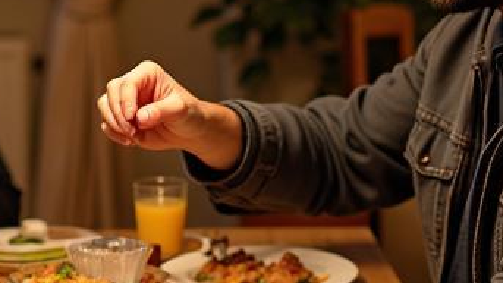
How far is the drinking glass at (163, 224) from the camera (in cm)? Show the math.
Endpoints: (161, 175), (161, 263)
Real size ≈ 14.6 cm
Apparent size = 263 − 175 = 88 px
Focal length ≈ 1690 px
Depth = focal length × real size ÷ apparent size = 1690 × 14.6 ÷ 88 = 280.4 cm
